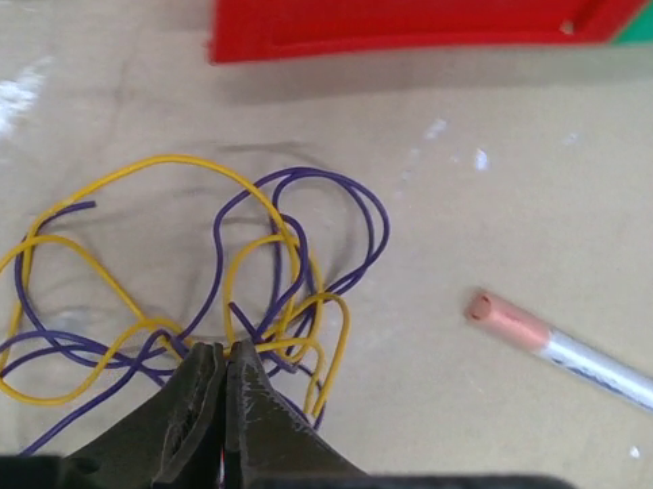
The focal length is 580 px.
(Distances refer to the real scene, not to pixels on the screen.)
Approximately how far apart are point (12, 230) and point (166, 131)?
0.176ft

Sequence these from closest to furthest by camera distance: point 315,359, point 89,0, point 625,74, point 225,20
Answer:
point 225,20
point 89,0
point 315,359
point 625,74

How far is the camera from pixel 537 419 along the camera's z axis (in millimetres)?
253

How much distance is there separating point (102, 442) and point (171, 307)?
0.346 feet

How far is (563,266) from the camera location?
0.779 feet

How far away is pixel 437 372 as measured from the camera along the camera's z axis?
228mm

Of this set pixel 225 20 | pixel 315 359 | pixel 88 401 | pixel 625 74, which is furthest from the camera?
pixel 625 74

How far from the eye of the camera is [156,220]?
0.17 metres

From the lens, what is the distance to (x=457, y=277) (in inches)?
8.68

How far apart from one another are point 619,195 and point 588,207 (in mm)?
15

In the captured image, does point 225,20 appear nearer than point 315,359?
Yes

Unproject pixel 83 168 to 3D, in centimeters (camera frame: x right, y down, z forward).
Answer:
(-7.1, -2.2, 16.3)

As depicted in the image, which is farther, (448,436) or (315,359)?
(448,436)

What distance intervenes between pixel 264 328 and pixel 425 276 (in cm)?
6.3

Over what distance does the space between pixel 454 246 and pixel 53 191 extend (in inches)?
5.44

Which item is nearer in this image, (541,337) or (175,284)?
(175,284)

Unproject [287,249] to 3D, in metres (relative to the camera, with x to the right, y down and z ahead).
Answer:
(-0.014, 0.002, 0.193)

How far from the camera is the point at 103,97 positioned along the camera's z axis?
0.16m

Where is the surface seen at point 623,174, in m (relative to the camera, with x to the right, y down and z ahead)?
(0.113, -0.027, 0.238)

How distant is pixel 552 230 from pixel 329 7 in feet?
0.44

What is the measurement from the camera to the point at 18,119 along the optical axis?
0.15 m

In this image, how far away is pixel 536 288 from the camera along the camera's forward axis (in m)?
0.23

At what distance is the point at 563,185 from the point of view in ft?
0.75
